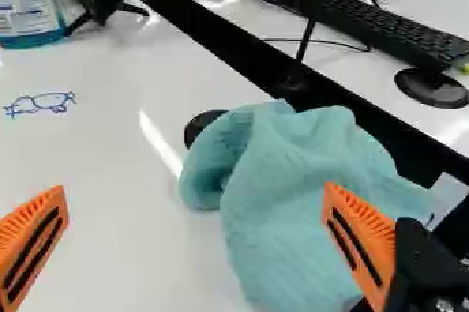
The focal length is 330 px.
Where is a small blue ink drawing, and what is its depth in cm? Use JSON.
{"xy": [56, 101], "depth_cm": 41.3}
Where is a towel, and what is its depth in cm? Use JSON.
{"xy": [259, 166], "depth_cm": 23.4}
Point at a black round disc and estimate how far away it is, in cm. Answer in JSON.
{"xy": [430, 87], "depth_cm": 42.6}
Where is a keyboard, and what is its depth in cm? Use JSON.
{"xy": [426, 48], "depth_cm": 45.0}
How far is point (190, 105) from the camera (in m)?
0.410
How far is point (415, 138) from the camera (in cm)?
37.5
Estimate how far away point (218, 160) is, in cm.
29.0
